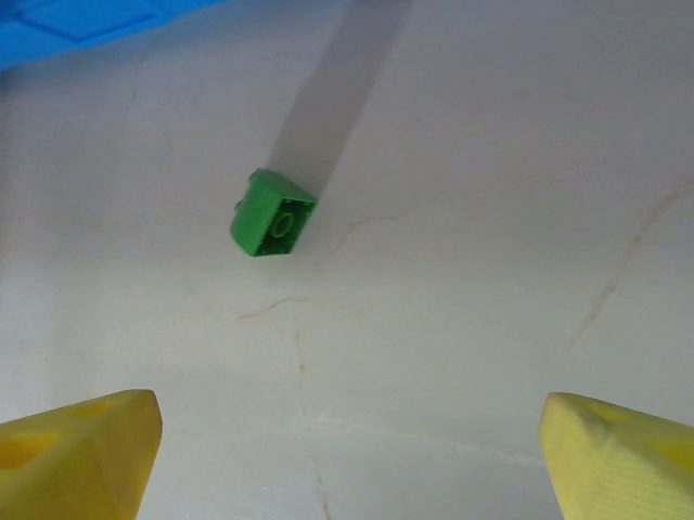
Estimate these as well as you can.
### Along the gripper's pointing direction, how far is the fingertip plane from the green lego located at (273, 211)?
10.1 cm from the fingertips.

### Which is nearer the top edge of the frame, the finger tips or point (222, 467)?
The finger tips are closer to the top edge than point (222, 467).

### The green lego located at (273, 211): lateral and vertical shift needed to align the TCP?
About 3.2 cm to the left and 0.9 cm up.

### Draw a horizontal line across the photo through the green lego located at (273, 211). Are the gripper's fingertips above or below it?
The gripper's fingertips appear below the green lego located at (273, 211) in the photo.

